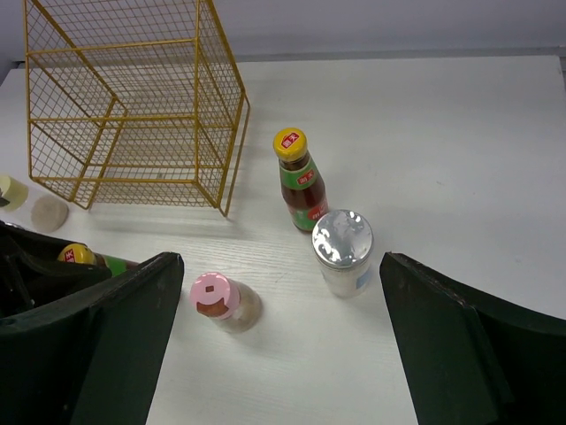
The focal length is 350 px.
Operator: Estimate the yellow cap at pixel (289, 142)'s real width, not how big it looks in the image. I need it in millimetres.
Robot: Close to 32 mm.
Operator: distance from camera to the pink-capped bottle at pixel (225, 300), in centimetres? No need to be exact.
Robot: Close to 37 cm.
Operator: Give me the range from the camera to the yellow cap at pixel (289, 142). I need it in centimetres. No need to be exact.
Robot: About 33 cm from the camera.
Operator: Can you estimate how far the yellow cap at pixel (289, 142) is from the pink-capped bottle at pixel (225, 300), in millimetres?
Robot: Roughly 177 mm.
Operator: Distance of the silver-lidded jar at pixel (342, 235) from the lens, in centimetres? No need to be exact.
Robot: Roughly 33 cm.
